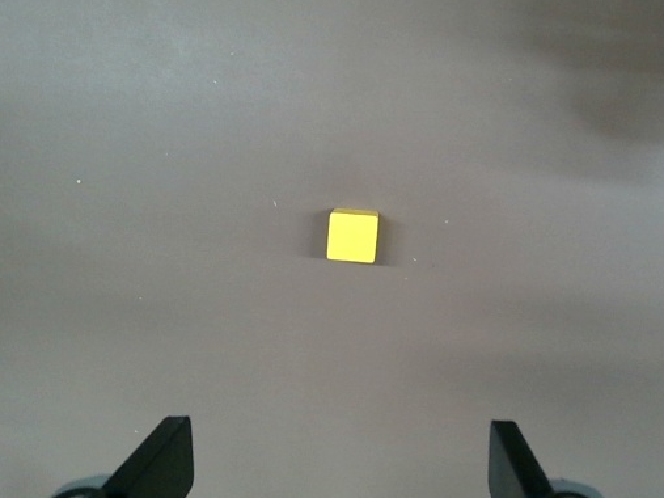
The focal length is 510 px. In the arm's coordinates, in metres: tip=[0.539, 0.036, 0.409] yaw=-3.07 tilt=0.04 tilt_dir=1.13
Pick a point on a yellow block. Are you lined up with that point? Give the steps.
Yellow block: pixel (351, 236)
Going straight down, the gripper lands at: (372, 252)
Gap right in the image ≈ -0.022 m
Gap up in the image ≈ 0.017 m
Image right, in the arm's axes = (cos(yaw), sin(yaw)) = (cos(-3.07), sin(-3.07)) = (-0.997, -0.072)
Image up, in the arm's axes = (-sin(yaw), cos(yaw)) = (0.072, -0.997)
Move = gap right · image right + gap up · image up = -0.022 · (-0.997, -0.072) + 0.017 · (0.072, -0.997) = (0.023, -0.015) m
Goal = tip + move = (0.539, 0.036) + (0.023, -0.015) = (0.562, 0.021) m
Length of the move = √(0.023² + (-0.015)²) = 0.027 m
Lined up (within 0.02 m)? 0.027 ≥ 0.02, so no
